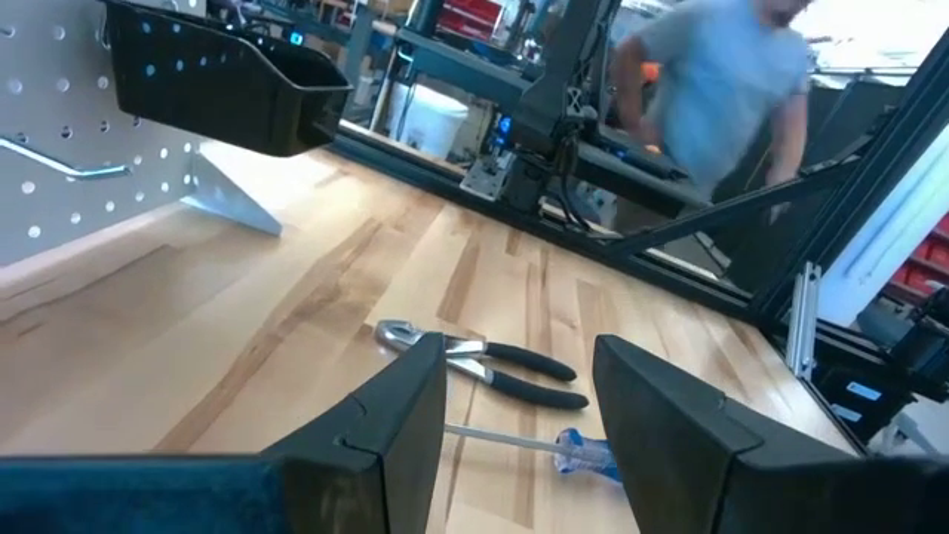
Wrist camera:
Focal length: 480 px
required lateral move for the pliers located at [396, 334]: left
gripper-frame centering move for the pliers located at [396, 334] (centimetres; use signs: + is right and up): (-6.6, -9.6)
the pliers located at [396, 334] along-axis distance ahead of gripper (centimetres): 19.4
